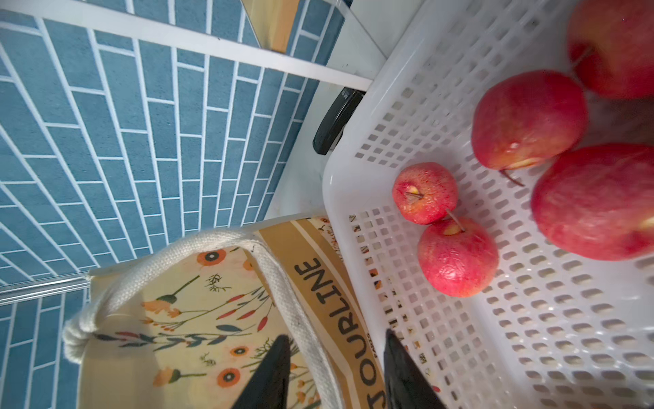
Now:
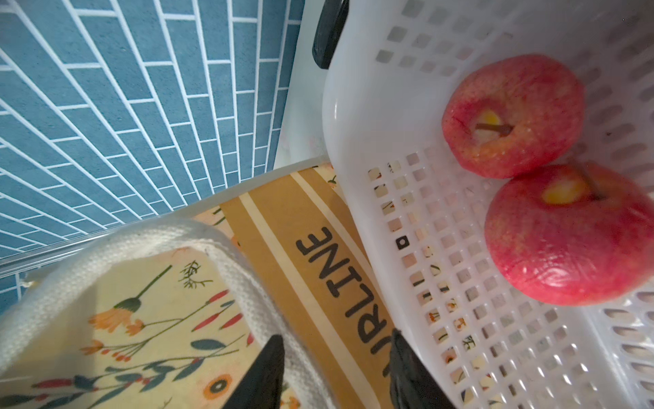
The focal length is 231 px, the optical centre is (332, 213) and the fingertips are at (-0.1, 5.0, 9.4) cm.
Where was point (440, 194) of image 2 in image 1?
[393, 234]
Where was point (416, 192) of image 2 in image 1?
[378, 231]
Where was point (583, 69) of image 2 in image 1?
[458, 172]
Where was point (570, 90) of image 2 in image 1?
[447, 180]
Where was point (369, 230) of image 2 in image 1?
[348, 251]
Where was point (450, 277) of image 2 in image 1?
[399, 286]
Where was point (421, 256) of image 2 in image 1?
[381, 271]
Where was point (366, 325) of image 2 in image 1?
[344, 323]
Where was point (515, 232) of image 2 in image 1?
[428, 250]
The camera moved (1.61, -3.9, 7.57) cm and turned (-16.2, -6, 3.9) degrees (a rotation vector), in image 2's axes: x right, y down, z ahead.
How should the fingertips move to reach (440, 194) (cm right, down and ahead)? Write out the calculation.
Same point in image 1: (393, 234)
Lens distortion: small, but non-square pixels can throw off triangulation
Depth ≈ 14.6 cm
Right of the camera = (x - centre x) × depth / focal length = (440 - 332) × 14.6 / 231 = 6.8 cm
Down from the camera = (y - centre y) × depth / focal length = (194 - 213) × 14.6 / 231 = -1.2 cm
From the fingertips = (right, down, depth) - fingertips = (6.8, -1.2, 14.6) - (-0.1, 5.0, 9.4) = (6.9, -6.2, 5.2) cm
Between the fingers? no
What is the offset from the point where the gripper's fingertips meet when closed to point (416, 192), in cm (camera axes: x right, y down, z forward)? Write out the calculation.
Same point in image 1: (378, 231)
Lens distortion: small, but non-square pixels can throw off triangulation
Depth ≈ 14.4 cm
Right of the camera = (x - centre x) × depth / focal length = (416 - 332) × 14.4 / 231 = 5.2 cm
Down from the camera = (y - centre y) × depth / focal length = (192 - 213) × 14.4 / 231 = -1.3 cm
From the fingertips = (right, down, depth) - fingertips = (5.2, -1.3, 14.4) - (-0.1, 5.0, 9.4) = (5.3, -6.3, 5.0) cm
Between the fingers? no
